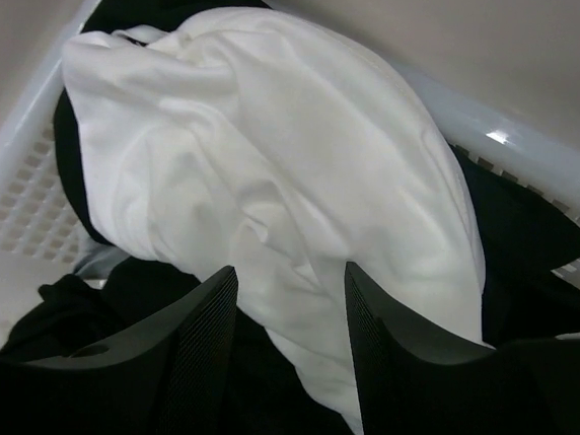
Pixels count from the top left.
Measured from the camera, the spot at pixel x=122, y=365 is 2.4 inches away.
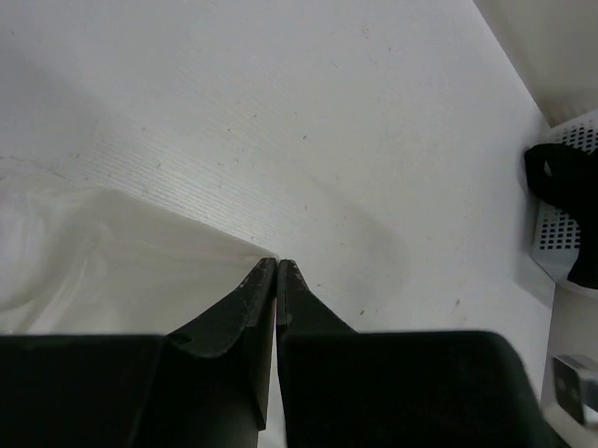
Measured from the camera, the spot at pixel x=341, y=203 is 15.0 inches away.
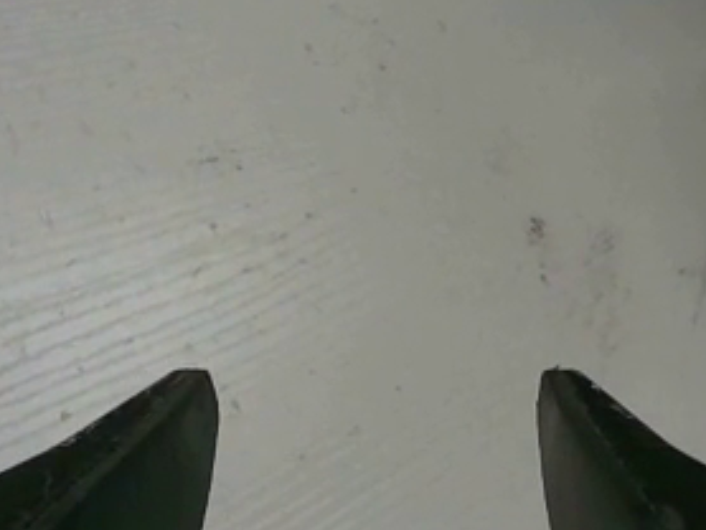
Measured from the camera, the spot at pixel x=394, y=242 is 12.1 inches away.
